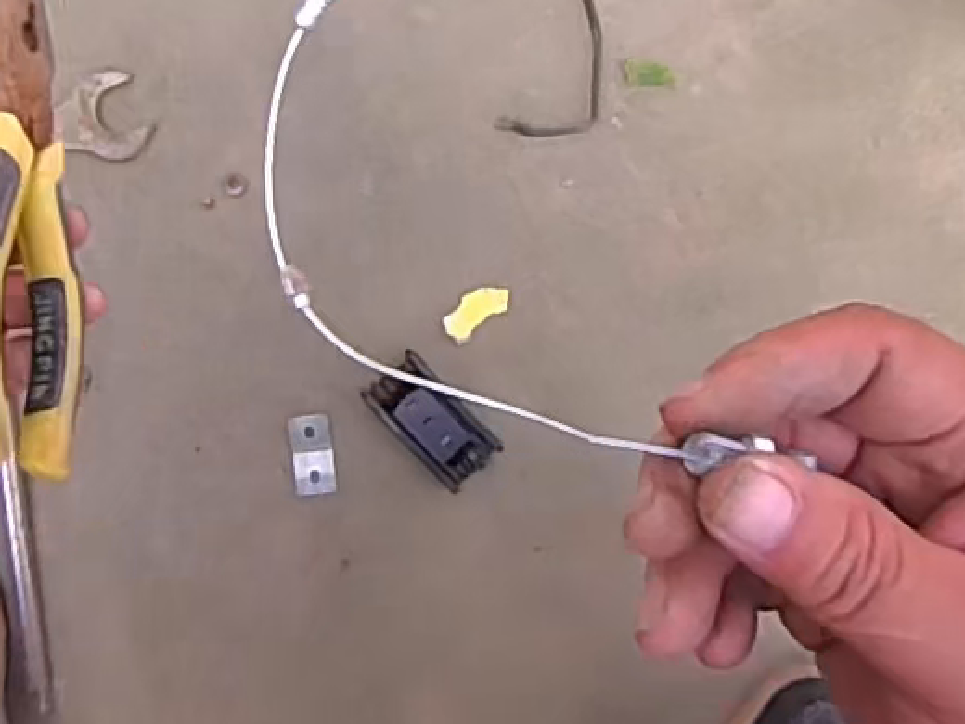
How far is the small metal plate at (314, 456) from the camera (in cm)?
68.4
